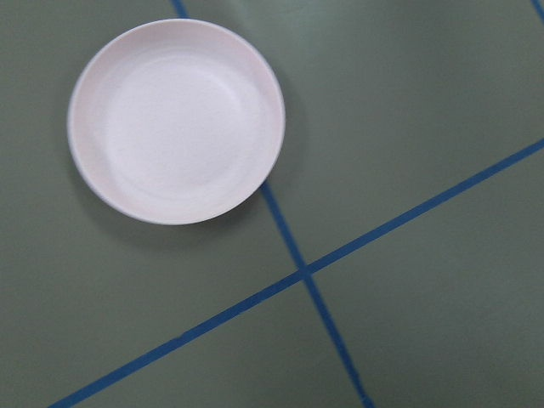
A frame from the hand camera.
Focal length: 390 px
[INFO] the plate width estimate (inches): 8.2
